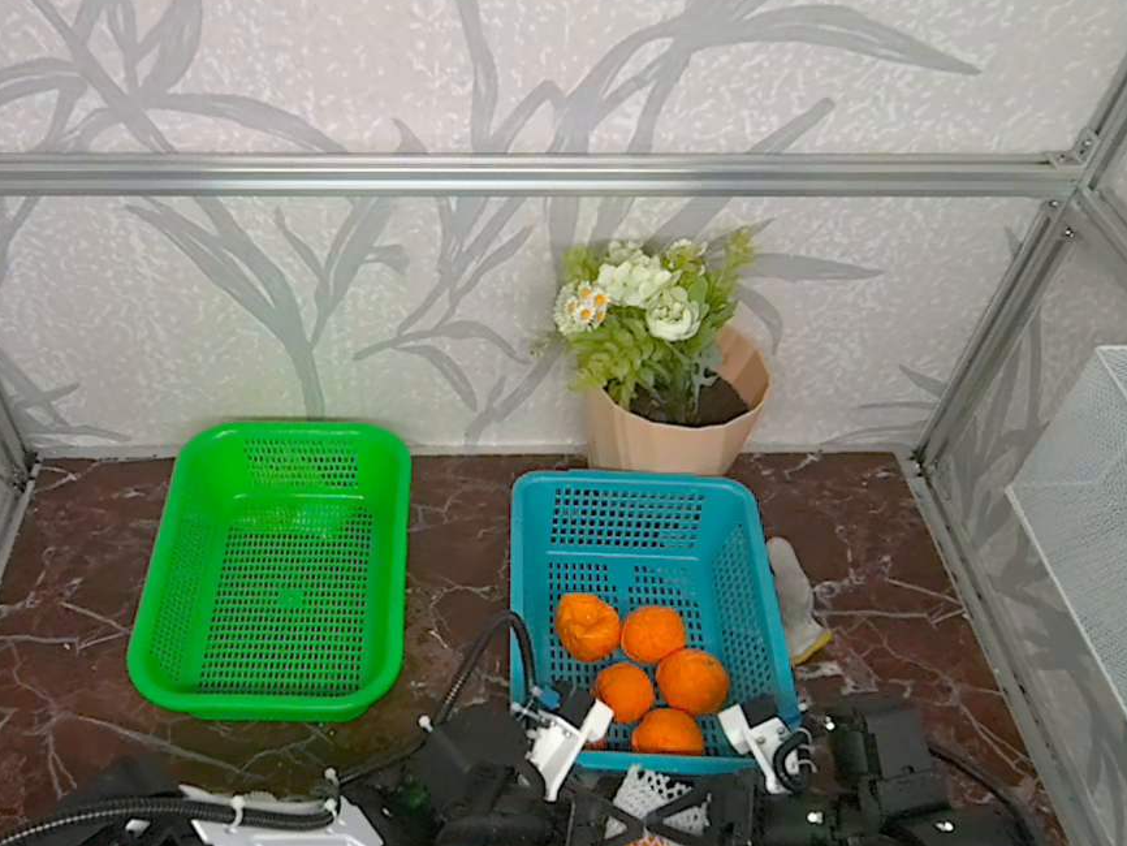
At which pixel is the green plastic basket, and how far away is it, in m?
(272, 578), 1.093 m
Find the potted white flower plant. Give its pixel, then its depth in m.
(652, 354), 0.936 m
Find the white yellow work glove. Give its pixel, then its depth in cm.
(806, 634), 104.7 cm
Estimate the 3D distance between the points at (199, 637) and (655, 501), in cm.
52.5
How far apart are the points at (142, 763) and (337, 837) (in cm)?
15.2
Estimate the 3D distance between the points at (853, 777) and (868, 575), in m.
0.490
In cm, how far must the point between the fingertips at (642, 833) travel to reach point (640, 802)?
2.8
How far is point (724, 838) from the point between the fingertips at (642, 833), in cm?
8.5
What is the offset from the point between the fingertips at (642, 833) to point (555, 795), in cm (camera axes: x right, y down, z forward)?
-7.9, -4.5, -5.0
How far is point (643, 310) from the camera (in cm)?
95.5
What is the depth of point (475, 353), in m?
1.165
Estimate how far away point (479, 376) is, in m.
1.191
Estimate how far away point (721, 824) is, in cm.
73.0
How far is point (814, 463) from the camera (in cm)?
123.1
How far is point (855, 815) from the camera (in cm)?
69.1
